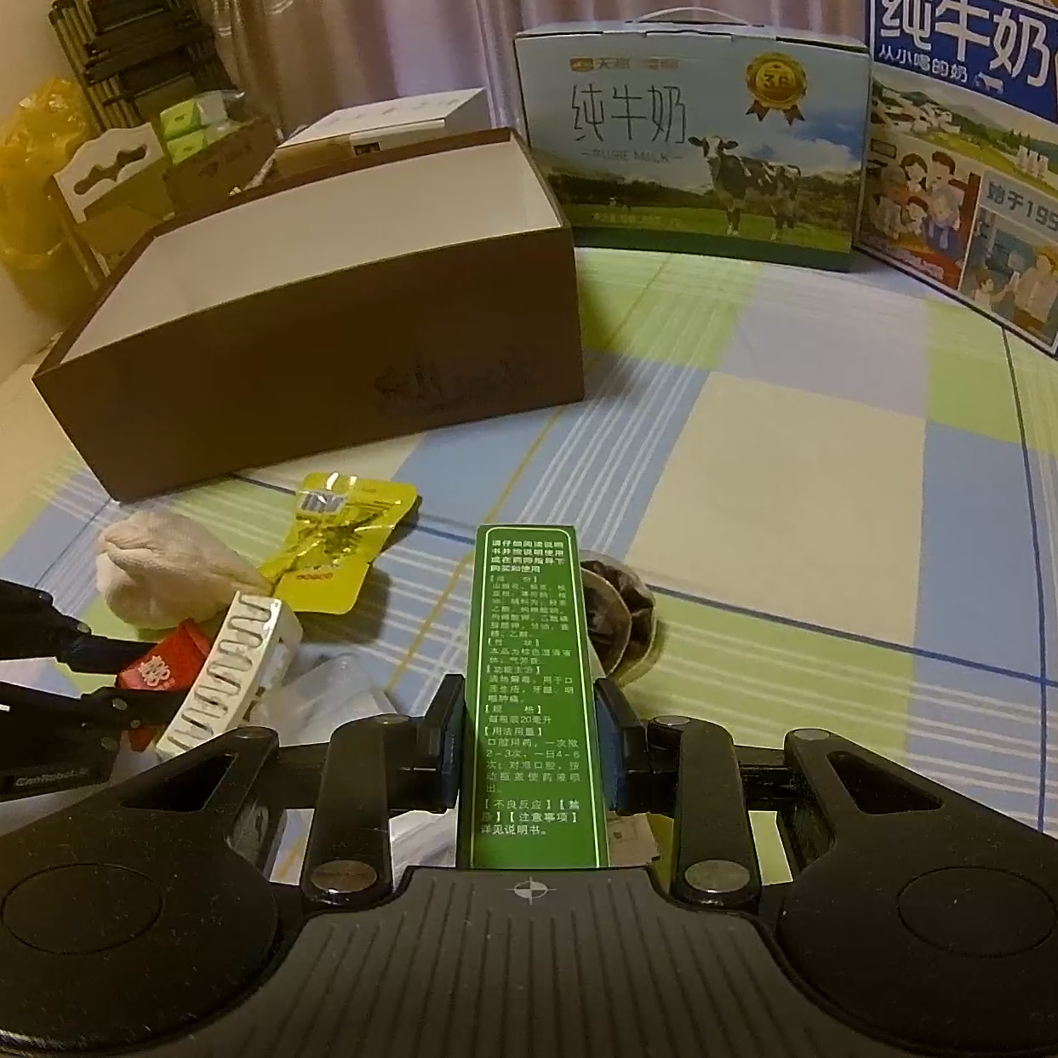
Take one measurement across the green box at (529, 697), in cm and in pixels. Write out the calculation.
Physical span ~ 2.6 cm
Edge pixels: (466, 697), (592, 697)
Span in pixels = 592 - 466 = 126 px
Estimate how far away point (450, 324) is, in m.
0.33
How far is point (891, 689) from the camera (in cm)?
24.1
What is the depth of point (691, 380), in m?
0.39
